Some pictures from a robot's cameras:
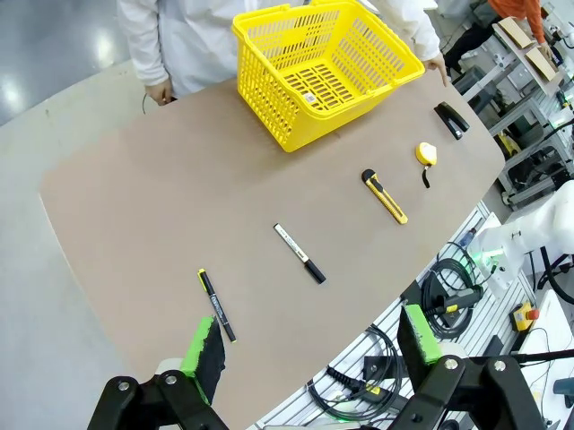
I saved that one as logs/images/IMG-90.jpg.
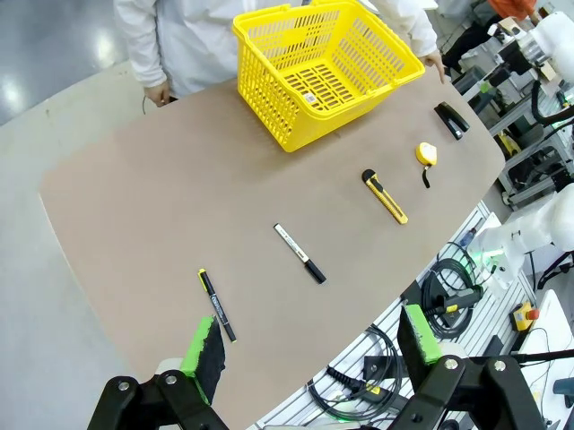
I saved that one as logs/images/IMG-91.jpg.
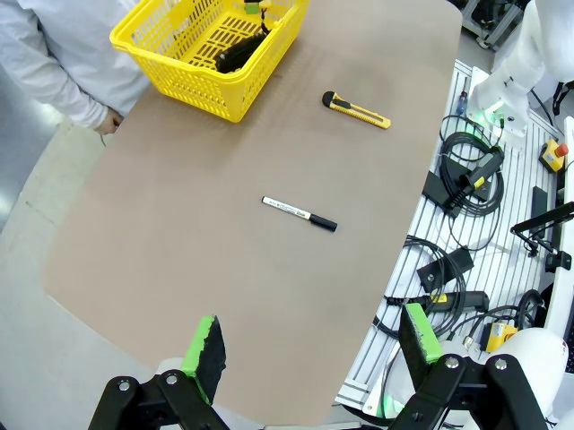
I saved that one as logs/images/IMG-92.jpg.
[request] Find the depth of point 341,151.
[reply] 0.60 meters.
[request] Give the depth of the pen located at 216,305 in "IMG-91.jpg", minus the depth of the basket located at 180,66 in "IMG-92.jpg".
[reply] 0.11 meters.
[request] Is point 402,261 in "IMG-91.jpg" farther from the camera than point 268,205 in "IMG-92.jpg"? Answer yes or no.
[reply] Yes.
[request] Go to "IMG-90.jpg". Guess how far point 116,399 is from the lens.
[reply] 0.08 meters.
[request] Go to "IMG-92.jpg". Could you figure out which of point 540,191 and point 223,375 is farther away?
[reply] Point 540,191.
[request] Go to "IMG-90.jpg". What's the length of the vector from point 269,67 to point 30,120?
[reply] 1.64 meters.
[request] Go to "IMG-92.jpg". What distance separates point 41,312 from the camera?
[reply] 1.26 meters.
